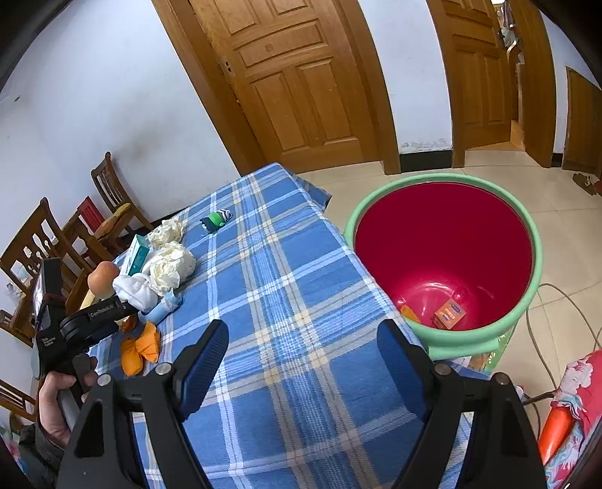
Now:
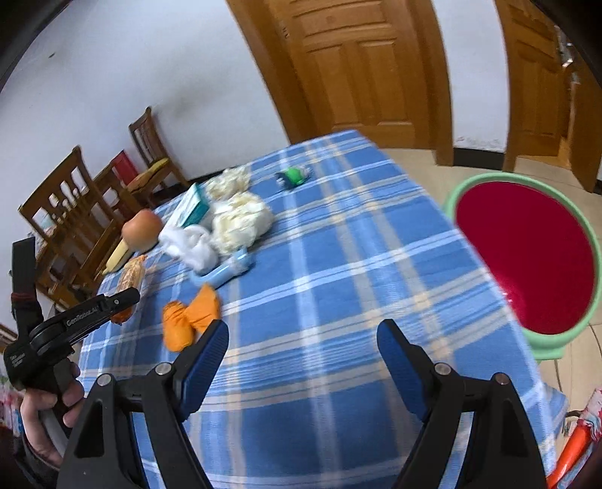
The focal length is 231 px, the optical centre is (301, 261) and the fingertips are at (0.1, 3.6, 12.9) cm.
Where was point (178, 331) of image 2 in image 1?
[132, 359]
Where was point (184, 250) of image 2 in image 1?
[130, 295]
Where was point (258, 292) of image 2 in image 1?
[185, 324]
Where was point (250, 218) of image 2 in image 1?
[174, 264]
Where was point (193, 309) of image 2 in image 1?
[140, 342]
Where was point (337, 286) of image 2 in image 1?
[238, 312]
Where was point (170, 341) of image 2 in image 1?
[126, 367]
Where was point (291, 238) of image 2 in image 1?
[209, 276]
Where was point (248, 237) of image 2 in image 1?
[175, 280]
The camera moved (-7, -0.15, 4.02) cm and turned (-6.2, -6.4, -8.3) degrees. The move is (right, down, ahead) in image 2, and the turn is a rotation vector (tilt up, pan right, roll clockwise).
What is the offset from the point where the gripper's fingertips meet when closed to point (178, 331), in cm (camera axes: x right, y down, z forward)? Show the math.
In image 1: (132, 359)
Lens distortion: too large to triangulate
Depth by eye: about 17.4 cm
Right of the camera: about -10.7 cm
Down from the camera: about 6.1 cm
Offset = (right, down, depth) - fingertips = (-10.7, 6.1, 17.4) - (0.1, 3.6, 12.9) = (-10.8, 2.5, 4.5) cm
Between the fingers? no
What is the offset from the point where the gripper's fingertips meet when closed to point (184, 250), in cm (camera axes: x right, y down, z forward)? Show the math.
In image 1: (130, 295)
Lens distortion: too large to triangulate
Depth by eye: about 20.8 cm
Right of the camera: about -11.6 cm
Down from the camera: about -1.1 cm
Offset = (right, down, depth) - fingertips = (-11.6, -1.1, 20.8) - (0.1, 3.6, 12.9) = (-11.7, -4.7, 7.9) cm
Between the fingers? no
